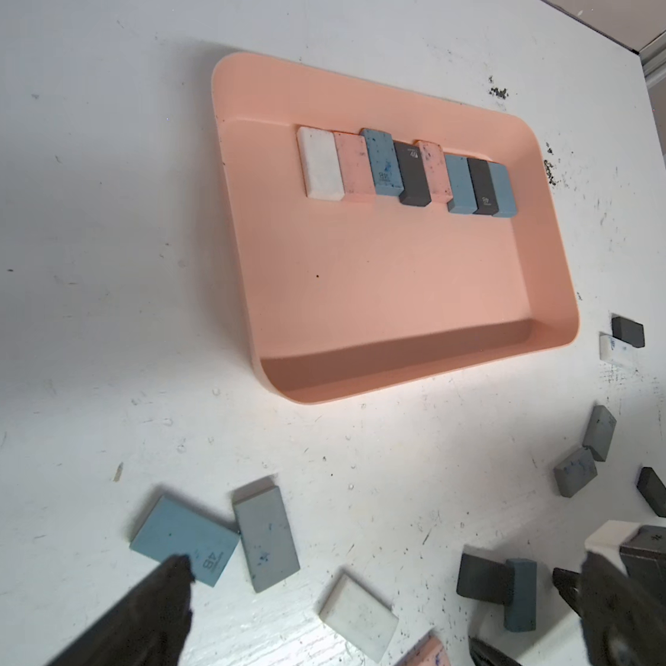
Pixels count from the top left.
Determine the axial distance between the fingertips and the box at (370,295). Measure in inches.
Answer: 8.0 in
